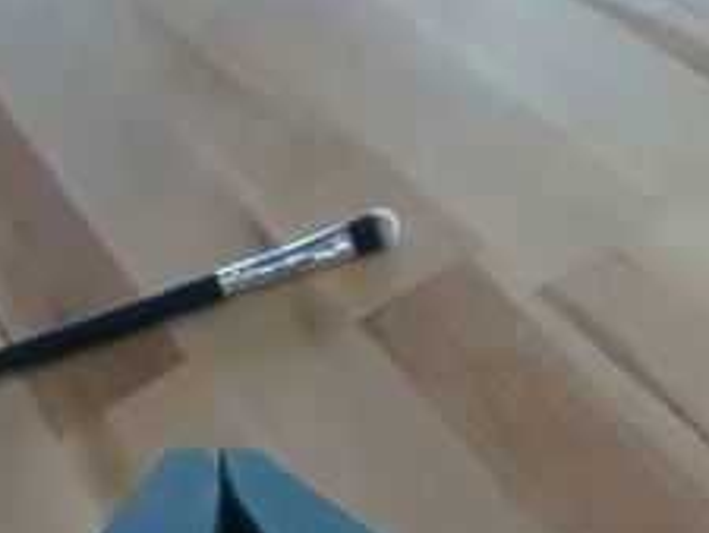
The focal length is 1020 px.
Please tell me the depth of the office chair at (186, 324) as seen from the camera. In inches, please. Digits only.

Not in frame.

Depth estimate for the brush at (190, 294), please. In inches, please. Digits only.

11.9

